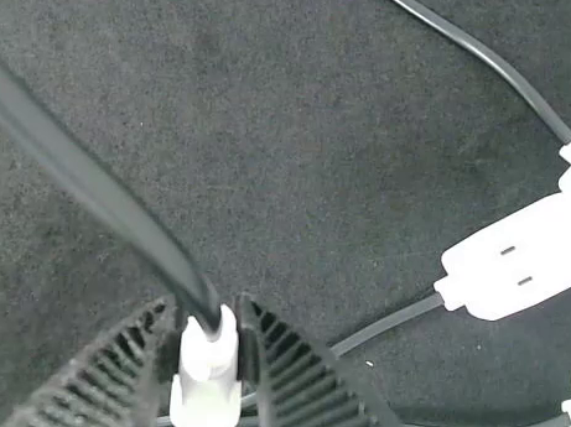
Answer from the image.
Q1. Is the separation between the small white plug at 206,379 and the camera under 20cm? Return a boolean.
A1. True

Q2. Compute the depth of the spot at pixel 553,331 in camera coordinates.
A2. 21.1cm

Q3. Tell me the distance between the camera and the spot at pixel 472,381.
A3. 21.1cm

Q4. How far off is the spot at pixel 264,350 from the small white plug at 206,379?
A4. 1.6cm

Q5. What depth would a depth sensor at the camera report for the spot at pixel 266,45?
A5. 22.1cm

Q6. Camera distance of the spot at pixel 491,222?
A6. 21.4cm

Q7. Could you tell me how far apart the spot at pixel 266,45 and the spot at pixel 553,331 really are?
A7. 15.0cm

